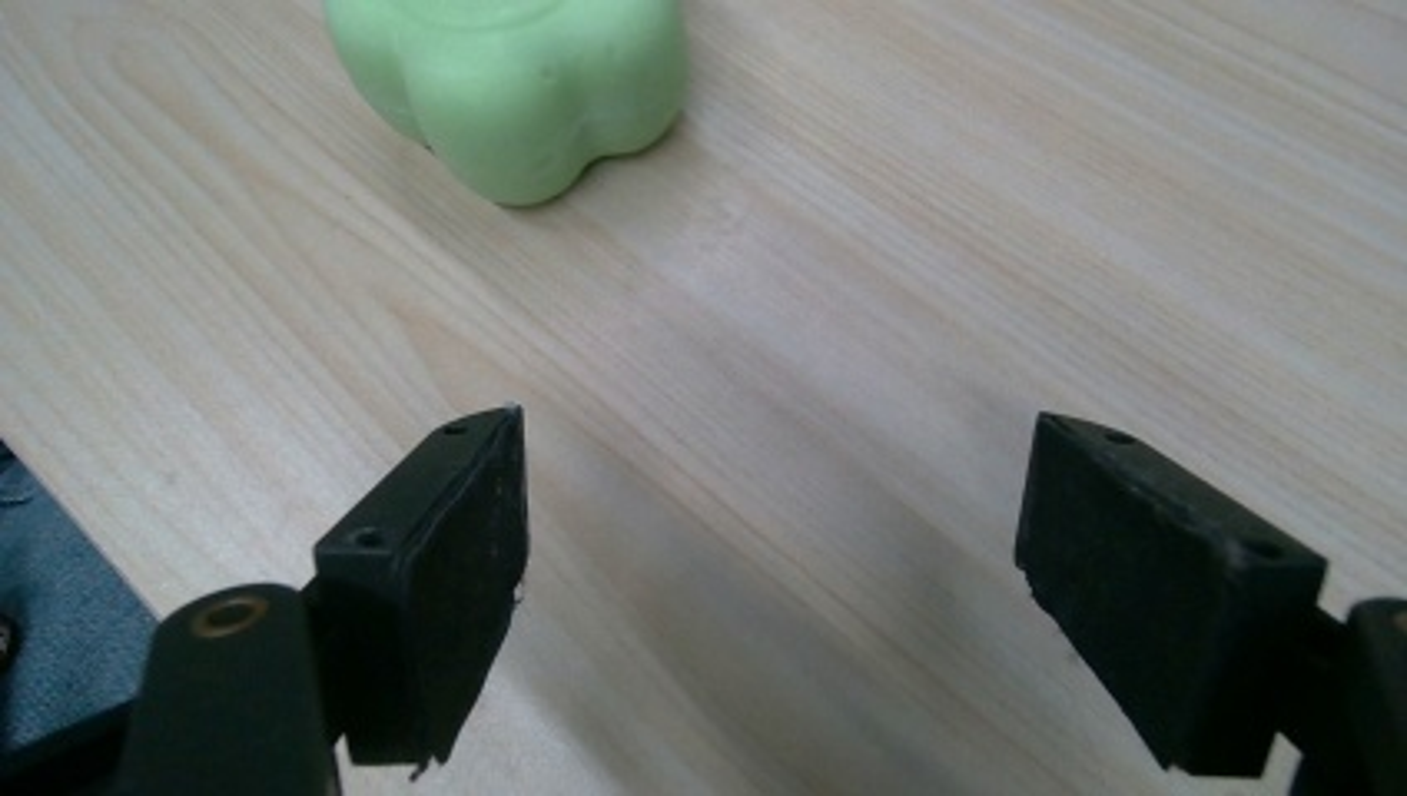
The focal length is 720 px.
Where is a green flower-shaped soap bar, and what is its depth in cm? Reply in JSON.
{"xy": [529, 87], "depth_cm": 12.0}
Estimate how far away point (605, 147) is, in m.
0.14
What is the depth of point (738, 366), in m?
0.14
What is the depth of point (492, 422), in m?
0.09
